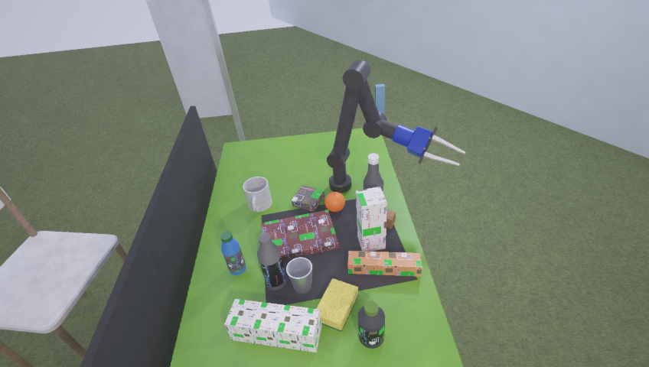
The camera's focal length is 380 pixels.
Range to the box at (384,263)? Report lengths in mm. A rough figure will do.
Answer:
Depth: 998 mm.
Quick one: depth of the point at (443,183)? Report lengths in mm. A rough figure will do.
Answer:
2388 mm or so.
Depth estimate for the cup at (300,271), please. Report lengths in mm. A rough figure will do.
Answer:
Approximately 1010 mm.
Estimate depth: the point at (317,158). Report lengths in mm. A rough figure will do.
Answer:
Approximately 1456 mm.
